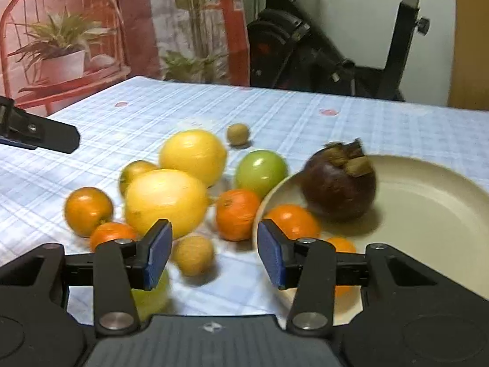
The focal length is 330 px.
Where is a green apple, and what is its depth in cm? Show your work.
Position in the image: (261, 172)
Opposite edges: (243, 156), (272, 188)
Span in the image = sqrt((272 - 243)^2 + (188 - 156)^2) = 43 px
Physical span ≈ 3.7 cm
Distance from the camera = focal length * physical span / span in the image = 330 * 3.7 / 43 = 28.4 cm
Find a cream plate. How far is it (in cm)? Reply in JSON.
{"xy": [449, 220], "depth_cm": 20.5}
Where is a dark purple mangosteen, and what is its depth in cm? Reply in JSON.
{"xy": [340, 183], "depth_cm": 21.3}
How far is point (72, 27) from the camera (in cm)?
90.5
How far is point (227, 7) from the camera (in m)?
1.186
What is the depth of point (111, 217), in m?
0.253
